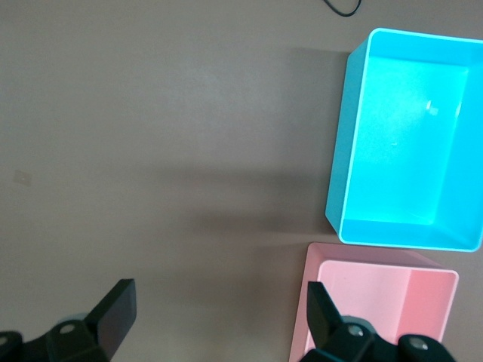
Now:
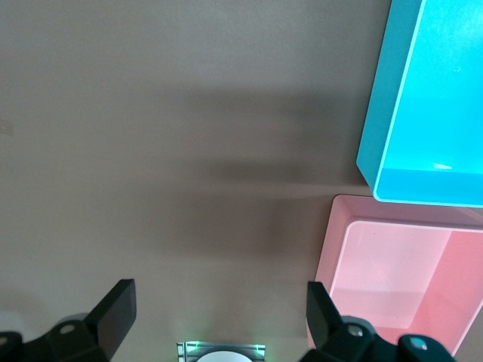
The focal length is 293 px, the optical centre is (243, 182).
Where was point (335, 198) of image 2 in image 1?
[309, 245]
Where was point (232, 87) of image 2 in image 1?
[224, 151]
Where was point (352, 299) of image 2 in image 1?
hidden
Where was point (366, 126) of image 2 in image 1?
[331, 184]
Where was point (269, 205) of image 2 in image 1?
[252, 252]
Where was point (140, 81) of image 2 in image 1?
[149, 144]
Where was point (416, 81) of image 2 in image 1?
[366, 151]
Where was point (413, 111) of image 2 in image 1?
[366, 174]
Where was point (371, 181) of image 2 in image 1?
[336, 226]
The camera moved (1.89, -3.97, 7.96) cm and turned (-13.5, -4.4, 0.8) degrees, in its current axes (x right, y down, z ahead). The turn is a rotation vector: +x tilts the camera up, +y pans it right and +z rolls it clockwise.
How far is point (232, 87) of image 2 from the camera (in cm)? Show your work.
Same point in image 1: (224, 151)
Lens distortion: small
Corrected for the turn = (224, 151) rotated by (13.5, 4.4, -0.8) degrees = (245, 78)
Shift in x = 245 - 232 = 13 px
Pixels from centre = 245 - 243 = 2 px
Depth = (focal length * move right - pixels from centre * move ahead) / shift = (293 * 1.89 - 2 * 7.96) / 13 = (553.77 - 15.92) / 13 = 537.85 / 13 = 41.4 cm
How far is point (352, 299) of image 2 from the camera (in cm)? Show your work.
Same point in image 1: hidden, so can't triangulate
Depth by eye ~ 58.1 cm
